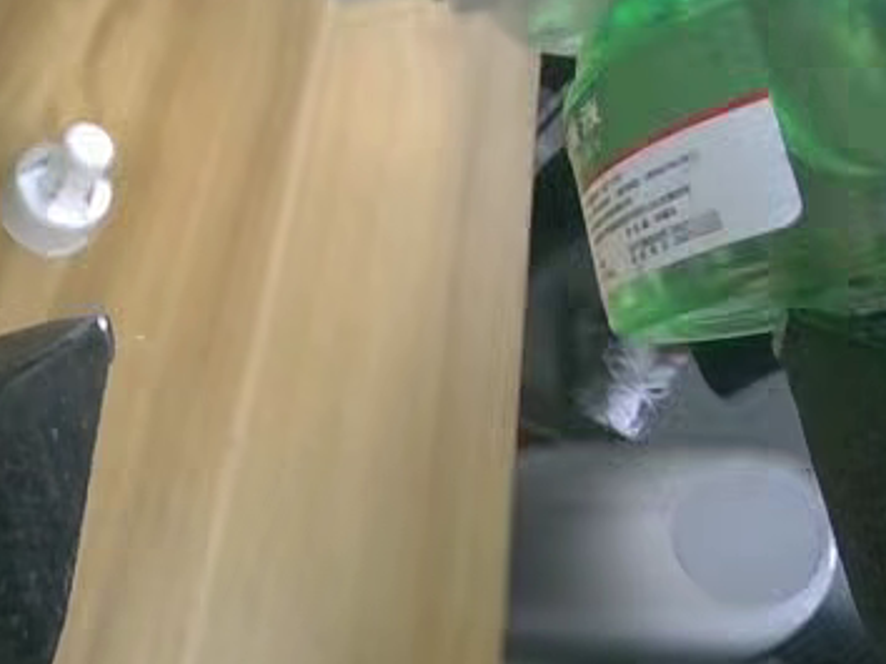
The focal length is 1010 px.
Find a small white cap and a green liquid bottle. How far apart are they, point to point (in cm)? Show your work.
Small white cap: at (61, 189), depth: about 26.5 cm
Green liquid bottle: at (819, 116), depth: about 8.9 cm
Difference across the image: about 12.0 cm
Depth difference = 26.5 - 8.9 = 17.6 cm
Distance = sqrt(difference across the image^2 + depth difference^2) = sqrt(12.0^2 + 17.6^2) = 21.3 cm
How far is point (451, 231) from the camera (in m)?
0.359
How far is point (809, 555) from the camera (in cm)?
38.1
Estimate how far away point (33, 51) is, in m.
0.306
